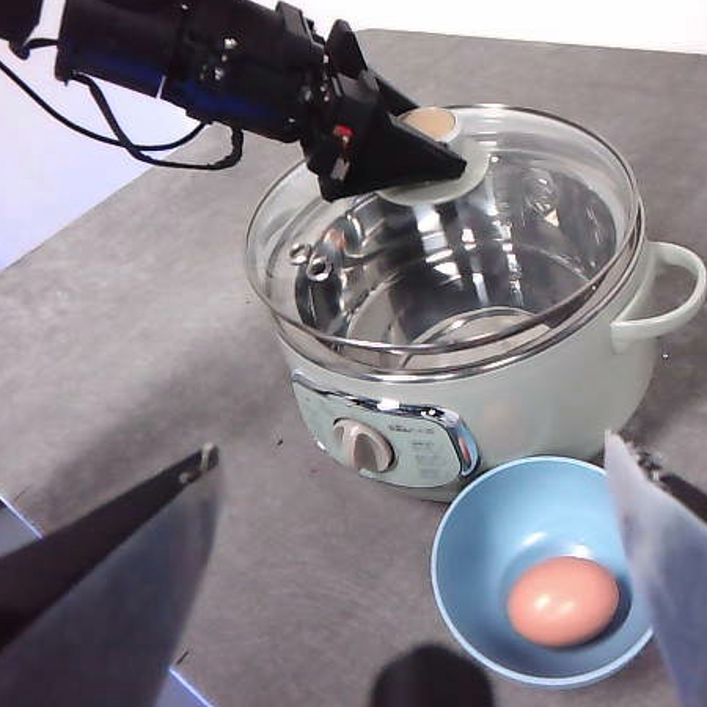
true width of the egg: 5.6 cm
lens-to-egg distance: 36.0 cm
